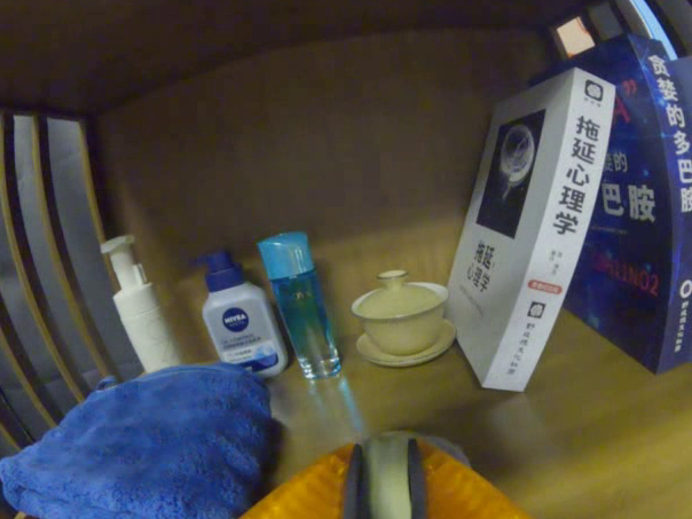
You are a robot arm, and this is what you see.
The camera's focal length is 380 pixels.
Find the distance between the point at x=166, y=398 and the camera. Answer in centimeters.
21.0 centimeters
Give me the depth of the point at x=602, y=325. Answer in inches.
10.2 inches
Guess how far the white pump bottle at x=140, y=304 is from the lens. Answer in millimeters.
303 millimeters
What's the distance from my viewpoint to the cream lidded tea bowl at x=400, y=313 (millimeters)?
273 millimeters
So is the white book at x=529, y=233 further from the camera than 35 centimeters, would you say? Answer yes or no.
no
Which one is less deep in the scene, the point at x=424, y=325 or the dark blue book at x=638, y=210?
the dark blue book at x=638, y=210
